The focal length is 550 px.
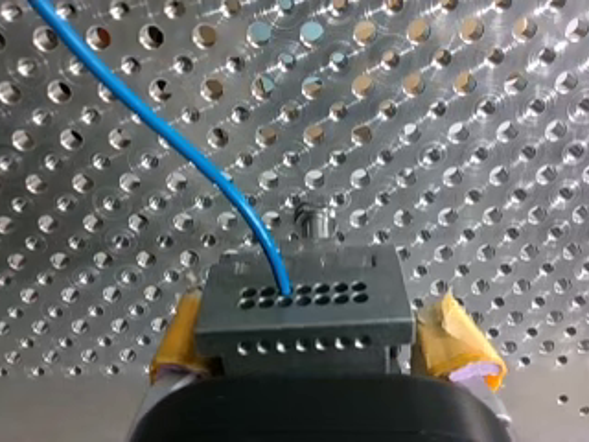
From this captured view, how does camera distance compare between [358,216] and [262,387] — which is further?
[358,216]

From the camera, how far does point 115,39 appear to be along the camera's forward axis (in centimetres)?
21.4

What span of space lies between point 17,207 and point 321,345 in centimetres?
18.9

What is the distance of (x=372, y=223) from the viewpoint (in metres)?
0.252

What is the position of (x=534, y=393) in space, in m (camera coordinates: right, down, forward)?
(0.134, 0.096, 0.304)

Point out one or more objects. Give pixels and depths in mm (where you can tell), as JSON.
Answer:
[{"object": "grey connector", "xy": [302, 308], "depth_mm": 120}, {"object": "blue cable", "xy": [175, 139]}]

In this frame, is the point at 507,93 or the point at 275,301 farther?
the point at 507,93

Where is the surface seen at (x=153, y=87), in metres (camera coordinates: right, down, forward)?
(-0.056, -0.053, 0.224)

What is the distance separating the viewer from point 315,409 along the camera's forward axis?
0.296 feet

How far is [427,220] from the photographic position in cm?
25.1

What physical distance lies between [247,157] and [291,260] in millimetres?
114

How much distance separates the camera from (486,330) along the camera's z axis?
282 millimetres

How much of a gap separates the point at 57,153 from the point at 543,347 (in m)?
0.256

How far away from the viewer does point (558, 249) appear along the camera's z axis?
25.7 centimetres

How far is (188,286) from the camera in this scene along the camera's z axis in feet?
0.890

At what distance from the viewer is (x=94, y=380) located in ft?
0.996

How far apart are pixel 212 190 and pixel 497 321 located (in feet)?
0.517

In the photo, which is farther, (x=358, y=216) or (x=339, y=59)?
(x=358, y=216)
